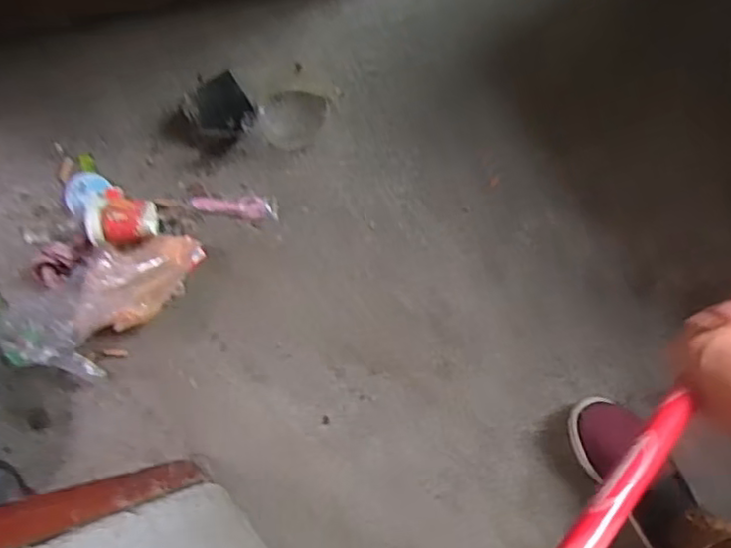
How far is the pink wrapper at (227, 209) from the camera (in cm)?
90.1
